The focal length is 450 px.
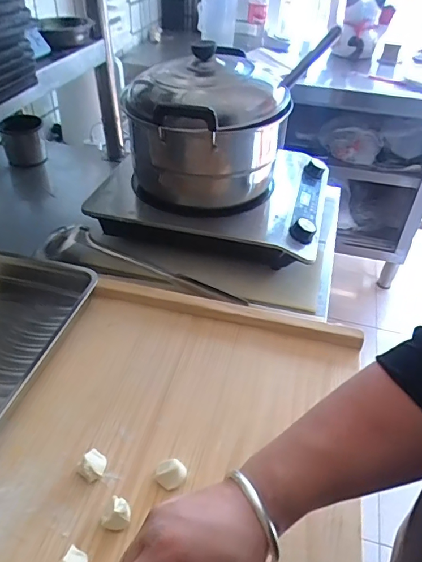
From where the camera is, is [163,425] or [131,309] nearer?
[163,425]

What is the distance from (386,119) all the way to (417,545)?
1.634 m

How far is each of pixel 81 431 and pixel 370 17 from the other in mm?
2004

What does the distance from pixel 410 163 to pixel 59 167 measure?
130.4 cm

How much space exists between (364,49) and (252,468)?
208.8 cm

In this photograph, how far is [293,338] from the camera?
1.926 feet

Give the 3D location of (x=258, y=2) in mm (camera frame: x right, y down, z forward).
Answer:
(199, -1172, 1886)

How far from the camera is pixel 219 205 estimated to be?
733 millimetres

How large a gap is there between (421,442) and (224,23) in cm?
190.9

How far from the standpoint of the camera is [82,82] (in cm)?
113.3

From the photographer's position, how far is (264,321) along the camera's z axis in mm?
593

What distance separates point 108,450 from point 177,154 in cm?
42.8

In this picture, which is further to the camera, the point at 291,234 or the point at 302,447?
the point at 291,234

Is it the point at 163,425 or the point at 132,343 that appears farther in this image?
the point at 132,343

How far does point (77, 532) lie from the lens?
407 mm

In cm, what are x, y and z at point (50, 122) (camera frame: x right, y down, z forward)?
(-49.5, -48.8, 138.5)

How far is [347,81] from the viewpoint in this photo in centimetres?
185.2

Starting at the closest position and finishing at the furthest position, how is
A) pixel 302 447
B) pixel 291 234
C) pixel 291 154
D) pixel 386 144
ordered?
pixel 302 447
pixel 291 234
pixel 291 154
pixel 386 144

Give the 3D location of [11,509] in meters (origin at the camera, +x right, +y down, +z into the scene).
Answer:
(-0.186, 0.213, 0.418)

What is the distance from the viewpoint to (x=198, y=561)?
0.262 metres

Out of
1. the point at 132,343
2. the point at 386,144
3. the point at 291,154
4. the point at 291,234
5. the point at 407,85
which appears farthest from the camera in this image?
the point at 386,144

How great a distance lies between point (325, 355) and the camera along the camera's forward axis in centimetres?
57.6

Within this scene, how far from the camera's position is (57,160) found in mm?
1097
